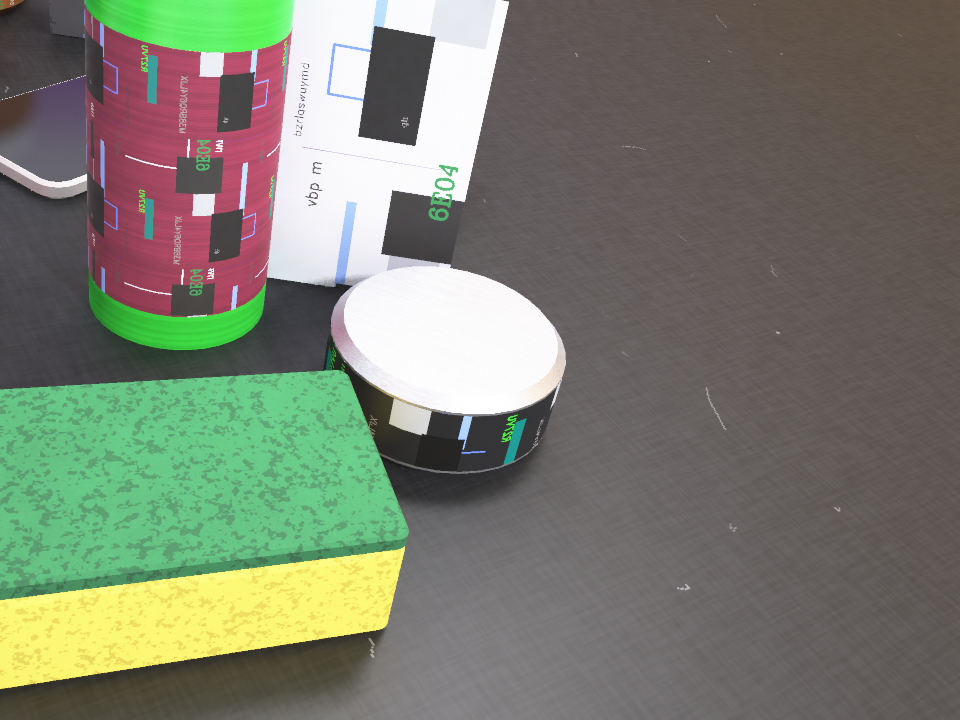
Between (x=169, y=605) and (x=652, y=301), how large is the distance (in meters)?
0.28

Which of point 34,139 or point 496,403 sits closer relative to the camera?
point 496,403

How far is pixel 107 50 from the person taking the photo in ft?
1.09

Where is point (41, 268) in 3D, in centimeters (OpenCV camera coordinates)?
(-17.0, -3.6, 41.7)

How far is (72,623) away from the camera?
0.27 meters

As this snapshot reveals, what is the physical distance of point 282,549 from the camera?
0.28 metres

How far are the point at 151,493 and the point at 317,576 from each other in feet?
0.16

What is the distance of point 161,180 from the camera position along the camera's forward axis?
0.35 meters

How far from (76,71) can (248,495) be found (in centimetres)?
35.7

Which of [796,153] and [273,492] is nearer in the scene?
[273,492]

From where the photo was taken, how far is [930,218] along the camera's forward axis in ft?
2.06

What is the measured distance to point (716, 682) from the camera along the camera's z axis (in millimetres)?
323

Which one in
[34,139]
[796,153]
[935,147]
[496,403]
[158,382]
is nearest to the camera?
[158,382]

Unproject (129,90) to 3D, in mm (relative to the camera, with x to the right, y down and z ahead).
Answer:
(-110, -84, 336)

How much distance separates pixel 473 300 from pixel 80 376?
0.14 m

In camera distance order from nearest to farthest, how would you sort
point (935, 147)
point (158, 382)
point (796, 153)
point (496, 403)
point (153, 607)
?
point (153, 607) → point (158, 382) → point (496, 403) → point (796, 153) → point (935, 147)

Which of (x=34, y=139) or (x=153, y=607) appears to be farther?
(x=34, y=139)

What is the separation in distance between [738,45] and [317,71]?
1.676ft

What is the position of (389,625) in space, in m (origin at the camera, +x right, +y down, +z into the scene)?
(-0.027, 0.078, 0.315)

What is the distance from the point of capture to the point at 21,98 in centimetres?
50.4

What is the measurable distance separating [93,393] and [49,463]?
3.0 cm

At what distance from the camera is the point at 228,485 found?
290 millimetres

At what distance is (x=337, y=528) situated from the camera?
28.6 cm
